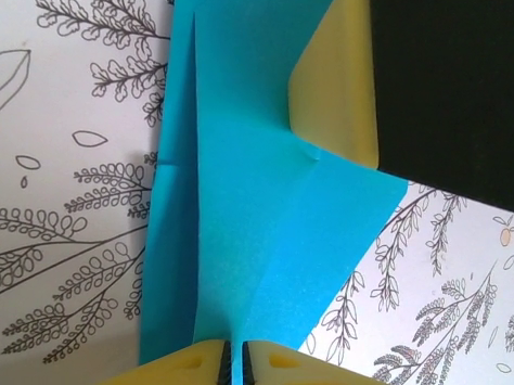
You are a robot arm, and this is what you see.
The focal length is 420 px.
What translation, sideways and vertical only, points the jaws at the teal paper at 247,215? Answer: right: 0.3 centimetres, up: 2.1 centimetres
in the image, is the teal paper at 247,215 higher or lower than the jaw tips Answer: higher
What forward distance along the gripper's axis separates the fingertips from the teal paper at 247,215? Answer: 2.8 centimetres
